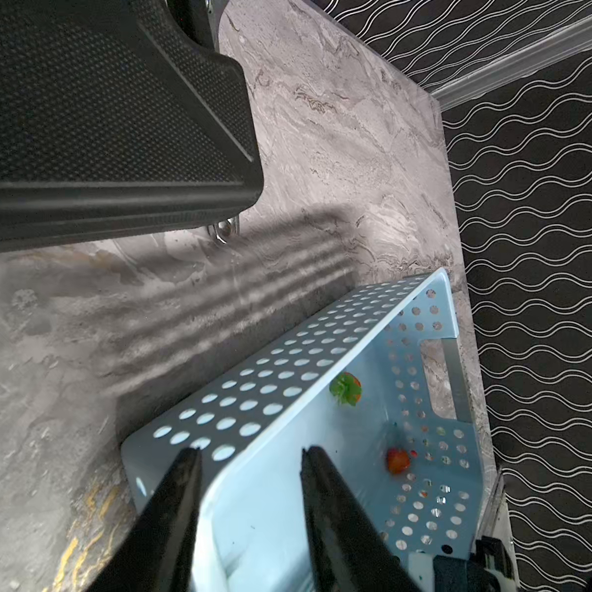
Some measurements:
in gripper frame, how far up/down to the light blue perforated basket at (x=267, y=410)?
Down by 1.1 inches
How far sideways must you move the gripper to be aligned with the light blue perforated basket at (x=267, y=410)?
Right by 0.2 inches
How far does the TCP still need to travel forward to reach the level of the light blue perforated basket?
1.9 inches
